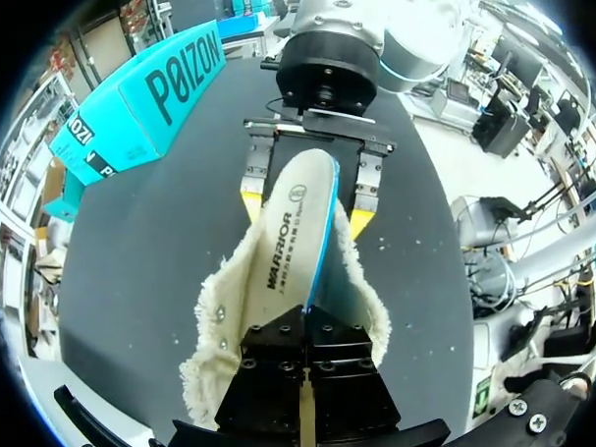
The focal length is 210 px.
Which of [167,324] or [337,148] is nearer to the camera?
[167,324]

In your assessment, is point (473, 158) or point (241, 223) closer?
point (241, 223)

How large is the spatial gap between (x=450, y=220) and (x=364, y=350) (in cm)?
21.7

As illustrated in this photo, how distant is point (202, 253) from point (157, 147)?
197 mm

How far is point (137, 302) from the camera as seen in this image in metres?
0.177

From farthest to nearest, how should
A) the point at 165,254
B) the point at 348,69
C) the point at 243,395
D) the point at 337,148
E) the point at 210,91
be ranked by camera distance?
the point at 210,91
the point at 337,148
the point at 165,254
the point at 348,69
the point at 243,395

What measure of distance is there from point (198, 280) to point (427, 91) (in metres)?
2.371

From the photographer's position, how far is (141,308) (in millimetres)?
173

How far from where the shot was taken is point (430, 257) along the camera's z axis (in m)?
0.186

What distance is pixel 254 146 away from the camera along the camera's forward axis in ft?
0.567

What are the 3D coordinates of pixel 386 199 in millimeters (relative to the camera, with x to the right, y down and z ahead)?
(99, -27, 218)

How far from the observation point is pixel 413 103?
4.652ft

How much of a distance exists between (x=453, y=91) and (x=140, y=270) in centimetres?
207.4

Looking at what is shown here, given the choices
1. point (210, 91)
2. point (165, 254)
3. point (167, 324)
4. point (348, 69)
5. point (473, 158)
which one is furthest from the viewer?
point (473, 158)

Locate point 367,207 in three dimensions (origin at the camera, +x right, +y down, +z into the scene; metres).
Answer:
(0.059, -0.014, 0.169)

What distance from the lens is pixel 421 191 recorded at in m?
0.223

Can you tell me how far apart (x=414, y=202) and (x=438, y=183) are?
0.198 feet

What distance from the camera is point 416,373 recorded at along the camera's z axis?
13.5cm

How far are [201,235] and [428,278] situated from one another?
0.244 meters

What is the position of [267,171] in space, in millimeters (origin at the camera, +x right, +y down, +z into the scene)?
(-26, -45, 175)

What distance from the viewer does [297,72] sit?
0.107 m

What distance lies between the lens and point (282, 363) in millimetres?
65

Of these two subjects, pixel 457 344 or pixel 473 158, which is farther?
pixel 473 158
